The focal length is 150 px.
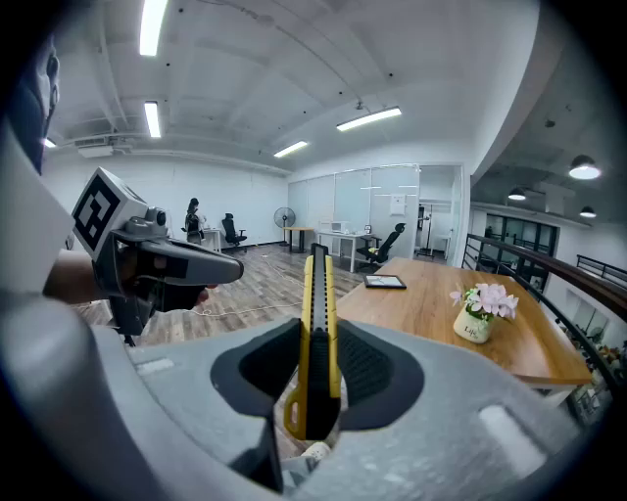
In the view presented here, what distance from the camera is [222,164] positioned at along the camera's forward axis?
3.934 metres

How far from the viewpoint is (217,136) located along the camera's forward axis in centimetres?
338.9

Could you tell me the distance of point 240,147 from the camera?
4016mm

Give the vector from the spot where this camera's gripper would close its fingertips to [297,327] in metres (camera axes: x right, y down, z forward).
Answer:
(-0.006, 0.002, -0.013)

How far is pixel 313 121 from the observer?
323.5 centimetres

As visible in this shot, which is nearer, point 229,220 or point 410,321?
point 410,321

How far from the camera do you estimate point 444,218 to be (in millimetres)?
4188

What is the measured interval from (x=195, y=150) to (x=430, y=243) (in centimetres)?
834.1

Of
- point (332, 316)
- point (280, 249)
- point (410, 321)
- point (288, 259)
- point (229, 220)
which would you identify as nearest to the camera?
point (332, 316)

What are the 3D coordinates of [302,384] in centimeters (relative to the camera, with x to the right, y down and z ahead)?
(-1.0, 9.4, 7.9)

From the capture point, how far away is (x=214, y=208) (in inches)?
157.07

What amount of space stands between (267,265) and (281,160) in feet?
13.738

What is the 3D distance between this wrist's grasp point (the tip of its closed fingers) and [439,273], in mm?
1113

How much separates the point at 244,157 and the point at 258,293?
451.3 centimetres

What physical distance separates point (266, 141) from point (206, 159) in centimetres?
213.8

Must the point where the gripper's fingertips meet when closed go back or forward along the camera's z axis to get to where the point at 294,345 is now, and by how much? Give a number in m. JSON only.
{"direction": "back", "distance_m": 0.018}

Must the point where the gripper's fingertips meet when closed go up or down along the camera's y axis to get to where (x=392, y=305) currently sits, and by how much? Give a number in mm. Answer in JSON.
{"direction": "down", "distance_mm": 186}

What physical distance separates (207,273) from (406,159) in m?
4.091

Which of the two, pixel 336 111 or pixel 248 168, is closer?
pixel 336 111

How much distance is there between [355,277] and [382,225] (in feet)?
5.239

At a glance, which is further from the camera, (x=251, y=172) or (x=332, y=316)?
(x=251, y=172)

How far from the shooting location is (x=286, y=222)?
576.0 cm

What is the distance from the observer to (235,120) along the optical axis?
3037 millimetres

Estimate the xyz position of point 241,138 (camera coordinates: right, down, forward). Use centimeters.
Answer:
(-249.5, -362.5, 394.9)

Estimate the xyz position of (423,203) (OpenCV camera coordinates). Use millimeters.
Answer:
(3823, -1568, 4467)

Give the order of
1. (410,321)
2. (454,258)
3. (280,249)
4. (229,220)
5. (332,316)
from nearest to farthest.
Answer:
(332,316)
(410,321)
(454,258)
(229,220)
(280,249)

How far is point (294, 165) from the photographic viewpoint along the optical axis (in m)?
5.264
